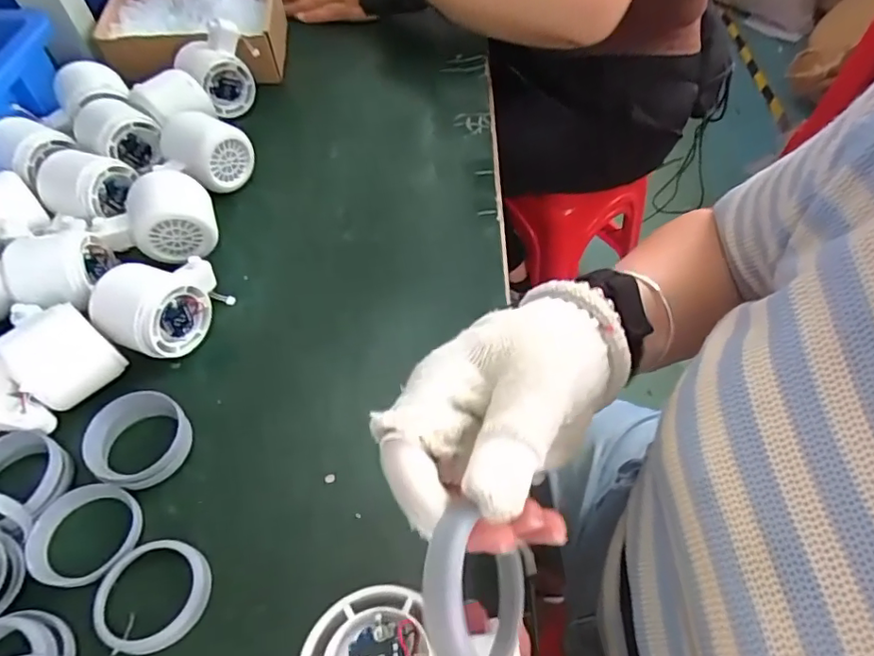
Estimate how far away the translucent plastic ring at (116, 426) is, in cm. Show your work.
Edges: (82, 440), (193, 440)
Physical size ≈ 7.2 cm
Size in pixels = 193 − 82 = 111 px
Focal length ≈ 560 px
Depth = focal length × physical size / size in pixels = 560 × 7.2 / 111 = 36.3 cm
